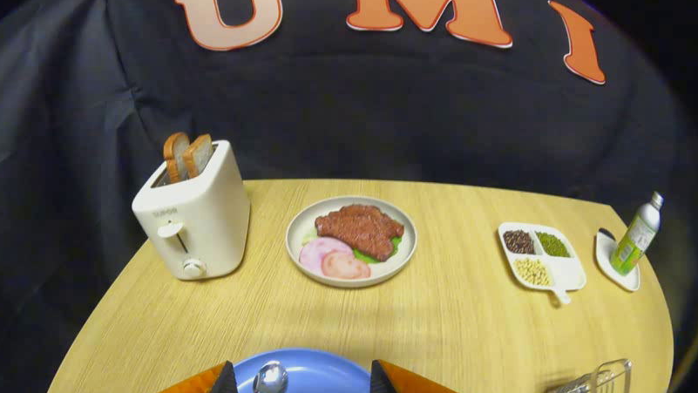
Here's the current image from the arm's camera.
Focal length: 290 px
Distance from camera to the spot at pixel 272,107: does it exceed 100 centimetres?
nope

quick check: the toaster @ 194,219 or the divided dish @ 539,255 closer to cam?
toaster

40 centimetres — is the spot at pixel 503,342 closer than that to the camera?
yep

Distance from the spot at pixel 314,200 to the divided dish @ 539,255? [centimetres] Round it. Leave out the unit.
44

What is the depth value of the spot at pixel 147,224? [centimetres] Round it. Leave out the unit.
30

